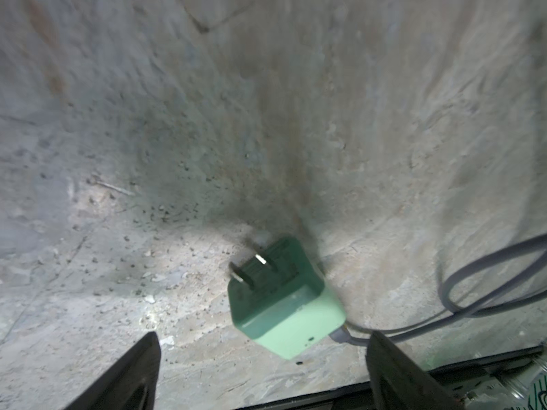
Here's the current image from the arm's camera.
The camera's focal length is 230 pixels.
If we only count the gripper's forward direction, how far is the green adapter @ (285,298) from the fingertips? 0.6 cm
